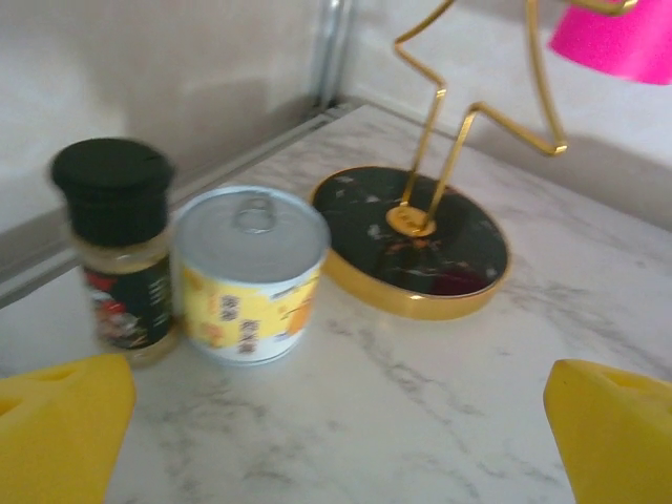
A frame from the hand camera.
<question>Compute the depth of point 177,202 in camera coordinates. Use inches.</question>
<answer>12.3 inches</answer>
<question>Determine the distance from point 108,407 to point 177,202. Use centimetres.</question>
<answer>24.7 centimetres</answer>
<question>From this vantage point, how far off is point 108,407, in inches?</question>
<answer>3.4 inches</answer>
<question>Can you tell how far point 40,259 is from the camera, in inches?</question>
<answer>9.7 inches</answer>
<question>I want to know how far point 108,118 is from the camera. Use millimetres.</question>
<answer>295 millimetres</answer>
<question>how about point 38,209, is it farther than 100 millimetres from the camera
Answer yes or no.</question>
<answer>Yes</answer>
